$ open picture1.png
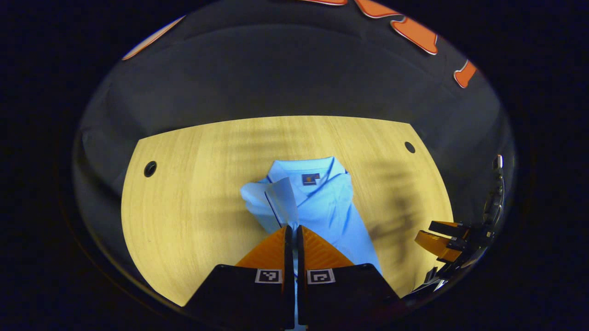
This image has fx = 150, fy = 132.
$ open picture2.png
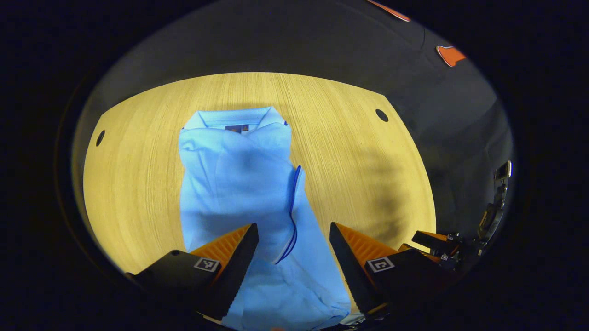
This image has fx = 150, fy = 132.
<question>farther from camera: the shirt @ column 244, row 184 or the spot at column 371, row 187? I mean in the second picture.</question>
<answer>spot at column 371, row 187</answer>
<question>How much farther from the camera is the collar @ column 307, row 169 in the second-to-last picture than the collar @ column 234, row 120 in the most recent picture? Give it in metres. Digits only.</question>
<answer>0.107</answer>
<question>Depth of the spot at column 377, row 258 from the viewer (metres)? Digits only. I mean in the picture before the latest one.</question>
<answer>0.237</answer>
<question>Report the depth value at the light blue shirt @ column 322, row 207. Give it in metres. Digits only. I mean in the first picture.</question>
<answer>0.289</answer>
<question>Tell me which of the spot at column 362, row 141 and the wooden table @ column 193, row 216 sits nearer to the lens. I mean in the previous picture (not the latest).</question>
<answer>wooden table @ column 193, row 216</answer>
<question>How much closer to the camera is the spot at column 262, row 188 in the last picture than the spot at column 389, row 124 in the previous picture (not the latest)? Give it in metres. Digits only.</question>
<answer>0.266</answer>
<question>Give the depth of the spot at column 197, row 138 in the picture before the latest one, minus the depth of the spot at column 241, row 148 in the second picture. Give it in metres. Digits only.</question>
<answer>0.156</answer>
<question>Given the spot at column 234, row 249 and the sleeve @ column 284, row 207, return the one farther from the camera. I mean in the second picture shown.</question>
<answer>sleeve @ column 284, row 207</answer>
